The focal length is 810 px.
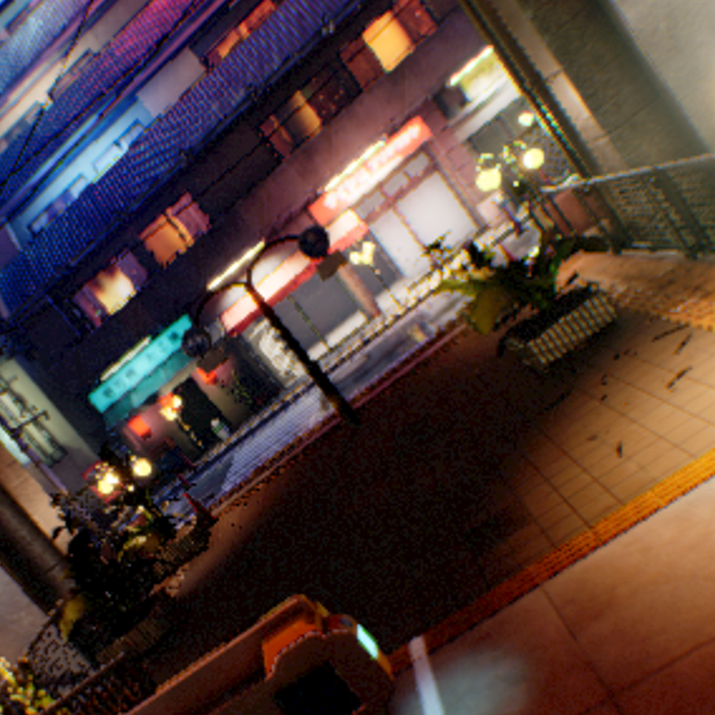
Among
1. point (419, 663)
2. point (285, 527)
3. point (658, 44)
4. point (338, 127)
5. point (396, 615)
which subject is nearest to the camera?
point (419, 663)

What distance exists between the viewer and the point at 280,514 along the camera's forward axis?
12.6m

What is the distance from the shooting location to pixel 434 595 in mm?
6906

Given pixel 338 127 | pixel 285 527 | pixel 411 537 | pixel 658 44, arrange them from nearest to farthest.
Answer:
pixel 411 537 < pixel 285 527 < pixel 658 44 < pixel 338 127

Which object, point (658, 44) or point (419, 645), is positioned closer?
point (419, 645)

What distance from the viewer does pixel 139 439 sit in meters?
27.3

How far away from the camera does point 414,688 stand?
5766mm

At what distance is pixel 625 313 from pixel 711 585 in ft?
19.2

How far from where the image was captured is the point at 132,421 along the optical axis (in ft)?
86.8

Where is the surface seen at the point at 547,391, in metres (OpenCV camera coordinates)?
(2.07, 0.48, 9.71)

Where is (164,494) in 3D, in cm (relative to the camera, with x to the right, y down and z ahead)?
(-624, 447, 2495)

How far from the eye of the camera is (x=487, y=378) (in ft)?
38.6

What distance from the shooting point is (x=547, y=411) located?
360 inches

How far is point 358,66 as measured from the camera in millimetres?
26067

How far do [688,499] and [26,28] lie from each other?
95.5 ft

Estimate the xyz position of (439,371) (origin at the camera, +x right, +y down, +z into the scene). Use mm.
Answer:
(1263, 348, 14053)

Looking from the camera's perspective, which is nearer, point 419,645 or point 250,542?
point 419,645

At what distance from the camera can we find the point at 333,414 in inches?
705

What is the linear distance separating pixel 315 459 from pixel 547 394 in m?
5.67

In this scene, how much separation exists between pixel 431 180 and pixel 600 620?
25.1 meters

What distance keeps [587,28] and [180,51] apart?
1754 cm

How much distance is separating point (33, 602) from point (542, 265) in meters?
9.86
